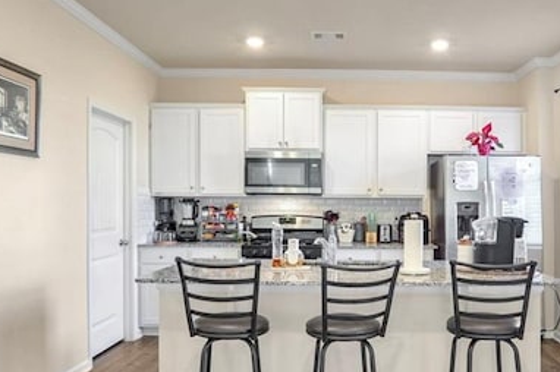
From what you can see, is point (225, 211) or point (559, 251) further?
point (225, 211)

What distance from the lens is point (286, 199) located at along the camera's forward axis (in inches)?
216

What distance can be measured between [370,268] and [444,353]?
87 cm

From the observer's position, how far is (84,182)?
4070 mm

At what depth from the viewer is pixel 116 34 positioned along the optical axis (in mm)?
4499

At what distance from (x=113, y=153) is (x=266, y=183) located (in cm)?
142

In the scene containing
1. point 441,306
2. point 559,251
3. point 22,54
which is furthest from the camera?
point 559,251

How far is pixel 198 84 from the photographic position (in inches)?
222

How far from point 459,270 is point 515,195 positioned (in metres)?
2.32

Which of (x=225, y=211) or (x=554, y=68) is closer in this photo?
(x=554, y=68)

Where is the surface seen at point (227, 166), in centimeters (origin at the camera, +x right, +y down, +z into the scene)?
(-50, -20, 532)

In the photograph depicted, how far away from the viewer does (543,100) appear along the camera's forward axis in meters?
4.63

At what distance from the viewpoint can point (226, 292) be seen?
296 centimetres

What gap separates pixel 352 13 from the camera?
374 centimetres

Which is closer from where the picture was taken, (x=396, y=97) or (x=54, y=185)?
(x=54, y=185)

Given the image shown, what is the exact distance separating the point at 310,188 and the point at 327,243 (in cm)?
211

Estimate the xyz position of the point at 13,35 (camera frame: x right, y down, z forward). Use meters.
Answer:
(-1.54, -0.89, 3.30)

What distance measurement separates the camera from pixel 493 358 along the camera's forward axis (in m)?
2.75

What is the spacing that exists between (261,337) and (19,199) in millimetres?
1682

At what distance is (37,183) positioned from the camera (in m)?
3.52

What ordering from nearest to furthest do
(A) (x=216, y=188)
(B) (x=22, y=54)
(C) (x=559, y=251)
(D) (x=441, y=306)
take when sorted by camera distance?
(D) (x=441, y=306) < (B) (x=22, y=54) < (C) (x=559, y=251) < (A) (x=216, y=188)

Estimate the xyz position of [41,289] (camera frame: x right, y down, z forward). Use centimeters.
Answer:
(-150, 67, 354)

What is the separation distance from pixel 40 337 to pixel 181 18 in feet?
7.97
